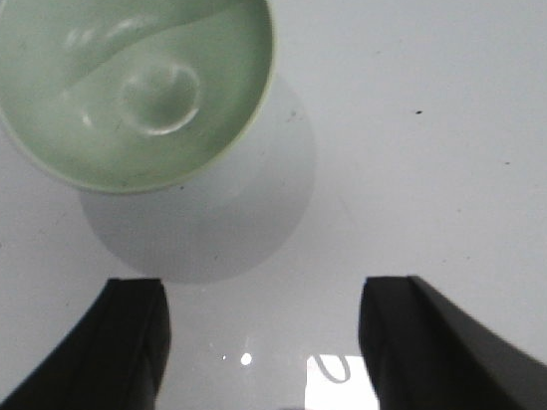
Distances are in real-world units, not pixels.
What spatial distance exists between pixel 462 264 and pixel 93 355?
9.14 inches

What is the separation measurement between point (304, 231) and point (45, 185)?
15.0 cm

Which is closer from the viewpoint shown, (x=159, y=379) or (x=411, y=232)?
(x=159, y=379)

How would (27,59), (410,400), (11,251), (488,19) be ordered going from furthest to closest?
(488,19), (11,251), (27,59), (410,400)

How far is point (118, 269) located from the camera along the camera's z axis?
0.272 m

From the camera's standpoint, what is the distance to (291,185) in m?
0.279

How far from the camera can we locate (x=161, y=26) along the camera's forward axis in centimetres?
28.8

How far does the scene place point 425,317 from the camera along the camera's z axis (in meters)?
0.097

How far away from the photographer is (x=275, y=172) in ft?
0.917

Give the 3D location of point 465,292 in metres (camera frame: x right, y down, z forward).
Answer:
(0.103, 0.047, 0.273)

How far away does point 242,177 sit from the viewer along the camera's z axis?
279 millimetres

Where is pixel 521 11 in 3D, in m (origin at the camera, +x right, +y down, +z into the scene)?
(0.147, -0.115, 0.294)

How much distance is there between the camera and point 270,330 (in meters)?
0.269

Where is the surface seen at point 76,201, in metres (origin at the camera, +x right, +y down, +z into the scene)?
(-0.112, -0.002, 0.276)

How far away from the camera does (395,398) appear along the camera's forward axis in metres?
0.090

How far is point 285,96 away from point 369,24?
67 mm

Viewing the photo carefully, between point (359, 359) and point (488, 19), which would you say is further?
point (488, 19)

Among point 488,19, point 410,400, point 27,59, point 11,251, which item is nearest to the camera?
point 410,400

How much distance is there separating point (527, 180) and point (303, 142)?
12.6 centimetres

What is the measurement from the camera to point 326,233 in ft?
0.905

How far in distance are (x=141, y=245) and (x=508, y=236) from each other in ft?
0.663

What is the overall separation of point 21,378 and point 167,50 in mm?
200

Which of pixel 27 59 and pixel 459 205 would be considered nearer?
pixel 27 59
